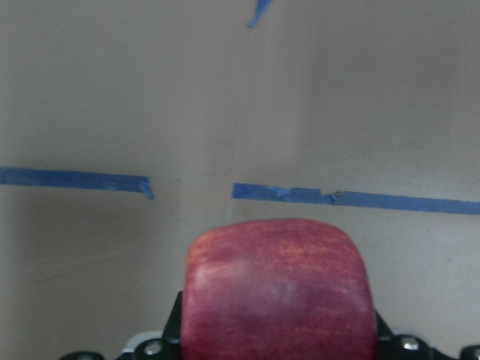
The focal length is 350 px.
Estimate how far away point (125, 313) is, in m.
0.222
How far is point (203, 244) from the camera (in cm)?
14.8
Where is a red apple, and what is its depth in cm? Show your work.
Pixel: (277, 290)
Edges: (184, 289), (369, 289)
Apparent size = 369 − 184 = 185 px
Actual size ≈ 7.1 cm
Depth = focal length × actual size / apparent size = 350 × 7.1 / 185 = 13.4 cm
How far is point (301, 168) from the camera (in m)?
0.227
